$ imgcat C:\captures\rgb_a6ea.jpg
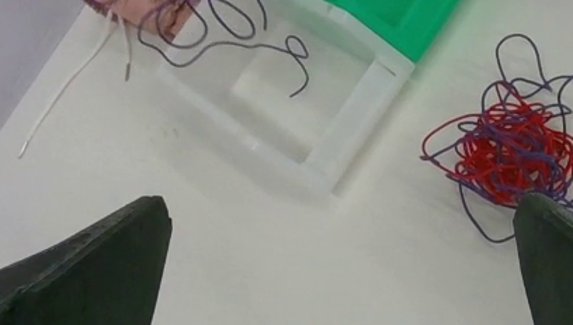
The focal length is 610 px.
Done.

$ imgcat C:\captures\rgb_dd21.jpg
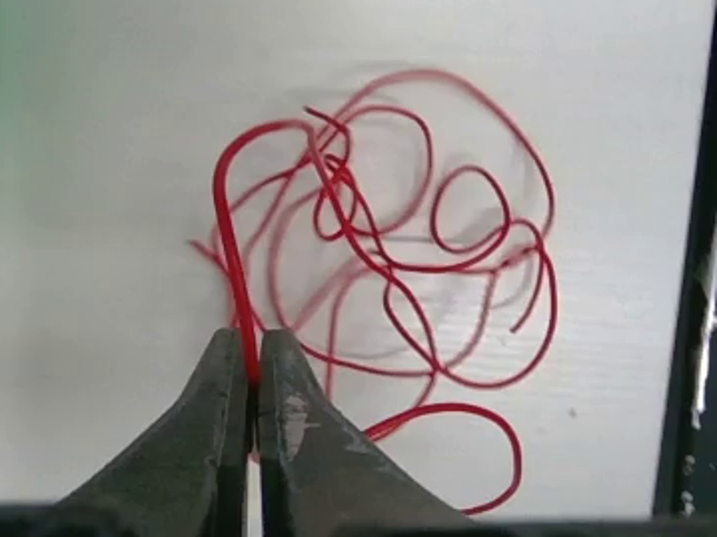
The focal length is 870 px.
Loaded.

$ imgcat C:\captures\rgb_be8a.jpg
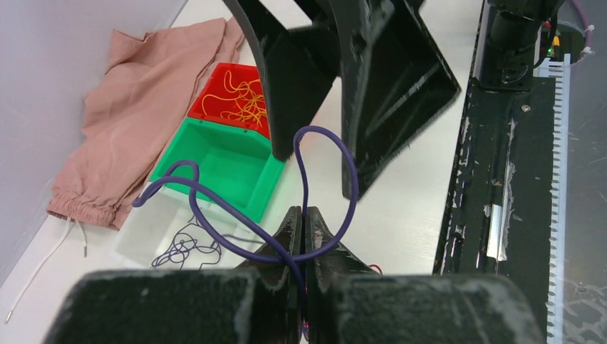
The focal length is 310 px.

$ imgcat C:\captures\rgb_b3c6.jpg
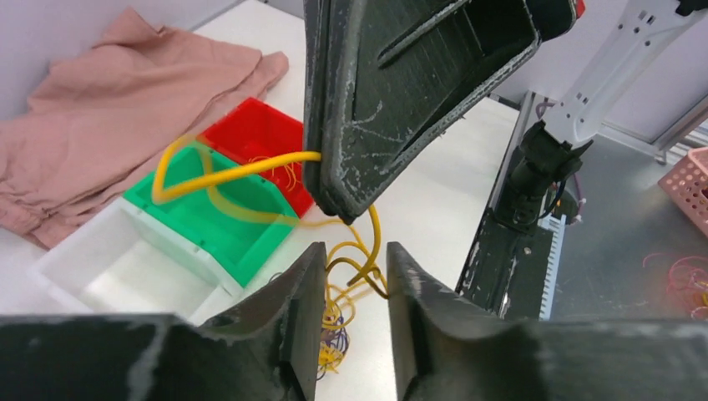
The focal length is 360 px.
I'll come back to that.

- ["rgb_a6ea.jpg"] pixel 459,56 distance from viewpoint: 45.3 cm
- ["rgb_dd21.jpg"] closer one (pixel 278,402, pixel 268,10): pixel 278,402
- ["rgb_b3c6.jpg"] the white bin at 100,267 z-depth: 44.4 cm
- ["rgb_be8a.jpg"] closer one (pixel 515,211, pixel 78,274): pixel 515,211
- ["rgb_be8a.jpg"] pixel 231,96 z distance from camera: 54.8 cm
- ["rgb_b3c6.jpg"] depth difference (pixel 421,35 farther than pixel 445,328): 3.2 cm
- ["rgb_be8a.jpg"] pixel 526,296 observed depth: 35.1 cm
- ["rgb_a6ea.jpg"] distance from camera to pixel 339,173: 44.9 cm
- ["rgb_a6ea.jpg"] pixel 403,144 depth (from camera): 45.7 cm
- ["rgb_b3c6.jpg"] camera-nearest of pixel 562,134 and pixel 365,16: pixel 365,16
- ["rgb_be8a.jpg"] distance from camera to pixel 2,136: 54.1 cm
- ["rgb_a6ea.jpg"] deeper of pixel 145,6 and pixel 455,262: pixel 145,6
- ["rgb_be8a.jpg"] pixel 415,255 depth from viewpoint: 40.4 cm
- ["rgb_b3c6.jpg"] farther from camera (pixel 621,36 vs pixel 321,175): pixel 621,36
